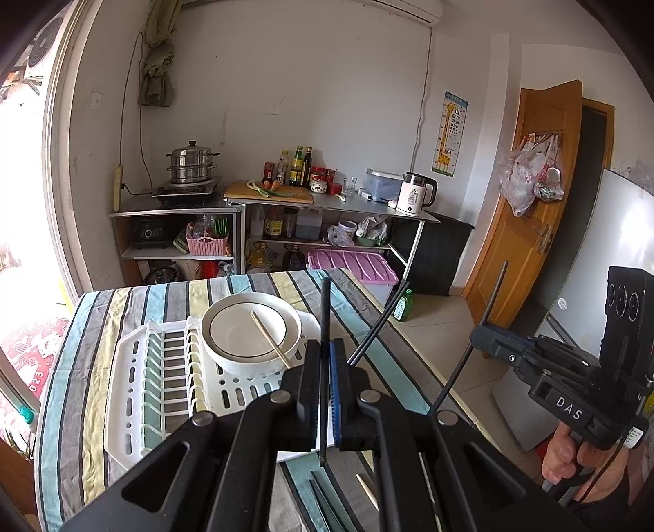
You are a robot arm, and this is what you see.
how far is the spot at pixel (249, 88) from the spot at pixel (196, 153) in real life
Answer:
That's roughly 22.2 inches.
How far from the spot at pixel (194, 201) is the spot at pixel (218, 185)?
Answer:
~15.4 inches
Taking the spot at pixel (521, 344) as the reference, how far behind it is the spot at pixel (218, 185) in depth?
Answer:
Close to 49.9 inches.
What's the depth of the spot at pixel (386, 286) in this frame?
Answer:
Close to 58.8 inches.
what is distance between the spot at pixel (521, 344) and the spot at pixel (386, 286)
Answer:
Somewhere around 54.5 inches.
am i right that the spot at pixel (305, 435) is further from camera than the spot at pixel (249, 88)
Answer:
No.
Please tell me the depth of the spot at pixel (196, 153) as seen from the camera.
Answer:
Roughly 41.2 inches from the viewpoint.
